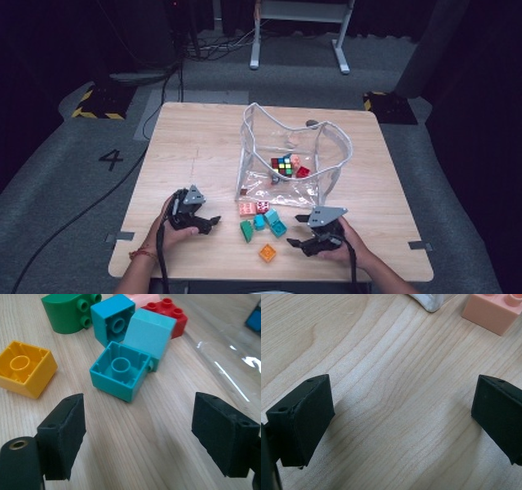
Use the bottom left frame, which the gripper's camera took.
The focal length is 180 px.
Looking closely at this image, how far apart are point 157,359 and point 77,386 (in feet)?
0.21

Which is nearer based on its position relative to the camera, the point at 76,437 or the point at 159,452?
the point at 76,437

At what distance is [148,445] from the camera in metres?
0.12

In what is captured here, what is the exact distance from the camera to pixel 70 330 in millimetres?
162

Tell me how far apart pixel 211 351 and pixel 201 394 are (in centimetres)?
8.9

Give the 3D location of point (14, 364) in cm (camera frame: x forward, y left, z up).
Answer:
(12.0, 8.1, 1.9)

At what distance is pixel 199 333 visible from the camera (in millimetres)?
172

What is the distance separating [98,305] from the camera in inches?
5.44

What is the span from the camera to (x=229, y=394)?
13.8 centimetres

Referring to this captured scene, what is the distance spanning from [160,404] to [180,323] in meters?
0.07

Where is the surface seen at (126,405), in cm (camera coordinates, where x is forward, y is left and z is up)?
(13.0, 0.3, -1.0)

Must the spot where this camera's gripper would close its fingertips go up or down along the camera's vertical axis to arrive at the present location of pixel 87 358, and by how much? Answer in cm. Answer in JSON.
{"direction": "up", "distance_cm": 3.6}

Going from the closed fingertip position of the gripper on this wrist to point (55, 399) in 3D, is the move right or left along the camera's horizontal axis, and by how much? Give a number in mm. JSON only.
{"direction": "left", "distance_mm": 60}

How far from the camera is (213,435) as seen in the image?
0.257ft

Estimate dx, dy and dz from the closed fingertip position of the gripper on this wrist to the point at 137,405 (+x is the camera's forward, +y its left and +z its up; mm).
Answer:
(18, 0, -3)

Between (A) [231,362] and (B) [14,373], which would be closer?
(B) [14,373]

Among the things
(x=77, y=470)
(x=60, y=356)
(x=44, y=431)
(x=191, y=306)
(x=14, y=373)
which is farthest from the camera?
(x=191, y=306)

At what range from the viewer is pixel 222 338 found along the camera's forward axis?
0.17 m

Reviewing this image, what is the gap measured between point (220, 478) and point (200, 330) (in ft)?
0.43

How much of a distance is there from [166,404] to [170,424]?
0.02 meters

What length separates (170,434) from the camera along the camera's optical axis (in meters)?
0.12

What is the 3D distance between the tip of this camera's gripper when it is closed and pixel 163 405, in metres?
0.03

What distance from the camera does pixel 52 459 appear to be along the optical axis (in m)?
0.06

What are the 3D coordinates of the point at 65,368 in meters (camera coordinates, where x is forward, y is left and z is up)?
(0.144, 0.054, 0.019)

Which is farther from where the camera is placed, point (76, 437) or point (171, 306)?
point (171, 306)

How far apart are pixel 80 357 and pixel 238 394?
5.14 inches

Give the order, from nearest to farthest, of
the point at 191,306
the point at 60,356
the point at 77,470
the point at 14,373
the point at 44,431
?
1. the point at 44,431
2. the point at 77,470
3. the point at 14,373
4. the point at 60,356
5. the point at 191,306
